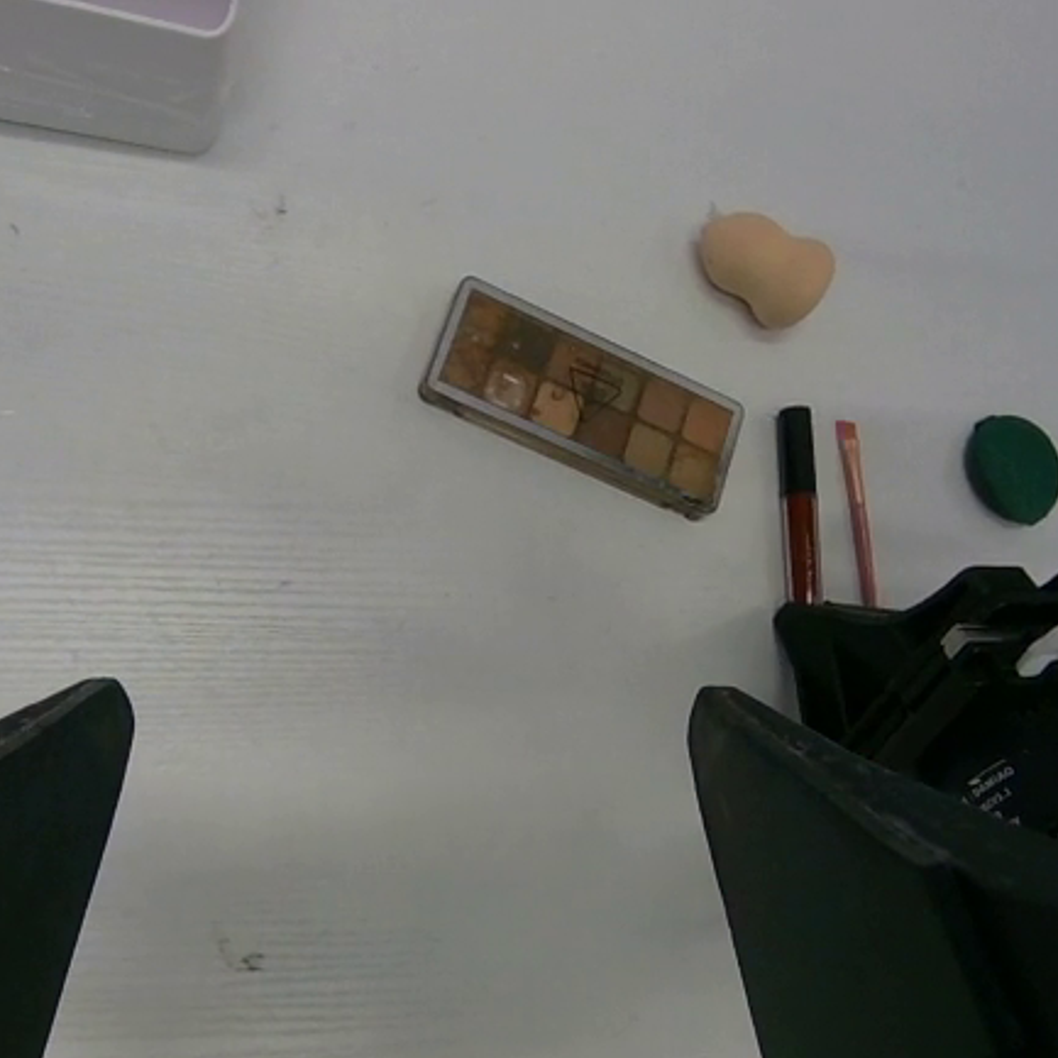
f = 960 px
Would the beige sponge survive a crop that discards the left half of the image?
yes
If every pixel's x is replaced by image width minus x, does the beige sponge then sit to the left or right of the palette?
left
